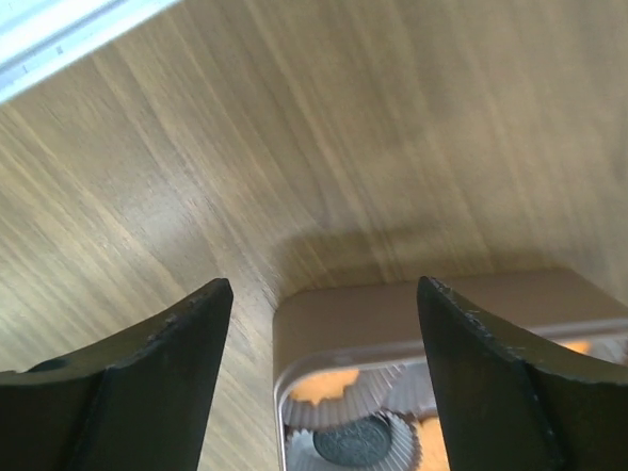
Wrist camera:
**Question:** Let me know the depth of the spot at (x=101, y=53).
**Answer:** 0.169 m.

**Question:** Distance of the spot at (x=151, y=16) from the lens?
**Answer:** 0.165 m.

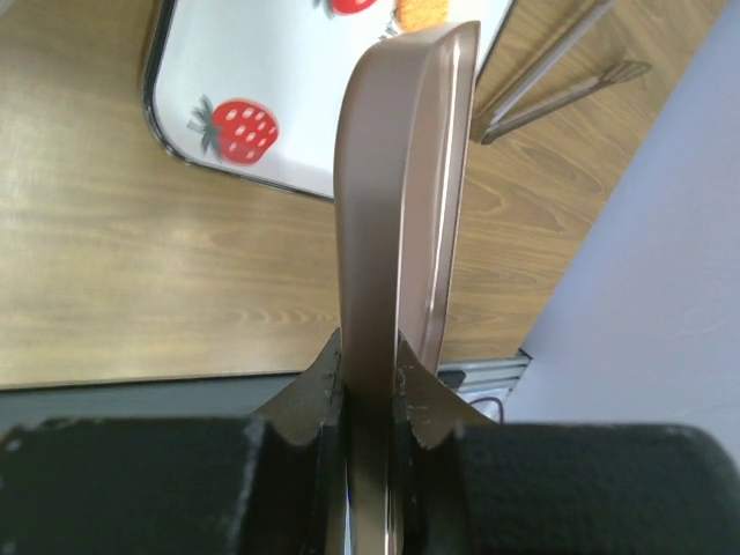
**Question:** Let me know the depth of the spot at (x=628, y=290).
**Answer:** 0.744 m.

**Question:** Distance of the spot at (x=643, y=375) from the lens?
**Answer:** 0.723 m.

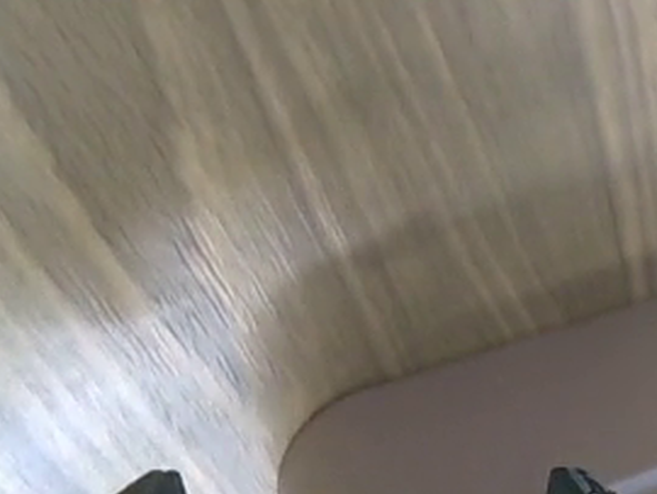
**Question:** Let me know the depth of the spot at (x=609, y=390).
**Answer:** 0.180 m.

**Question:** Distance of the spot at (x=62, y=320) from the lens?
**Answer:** 0.171 m.

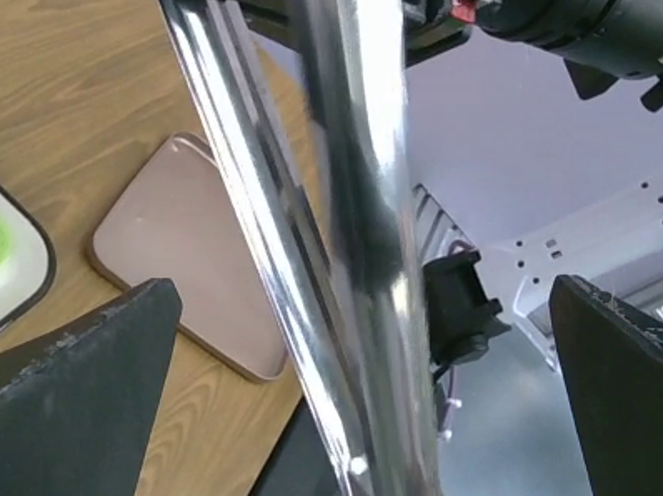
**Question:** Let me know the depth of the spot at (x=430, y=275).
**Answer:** 0.565 m.

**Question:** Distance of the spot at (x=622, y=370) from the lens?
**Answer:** 0.107 m.

